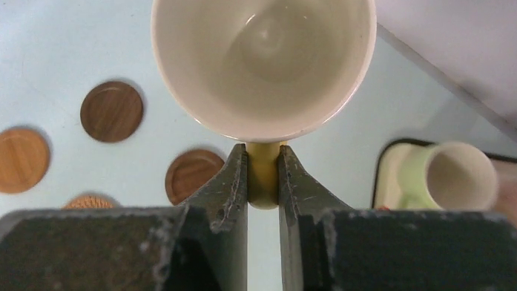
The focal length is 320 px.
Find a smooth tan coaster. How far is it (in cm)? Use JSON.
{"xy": [15, 157], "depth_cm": 44.3}
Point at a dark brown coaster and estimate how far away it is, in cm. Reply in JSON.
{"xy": [112, 108], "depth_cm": 45.8}
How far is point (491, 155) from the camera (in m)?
0.448
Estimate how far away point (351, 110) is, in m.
0.466
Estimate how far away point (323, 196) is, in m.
0.086
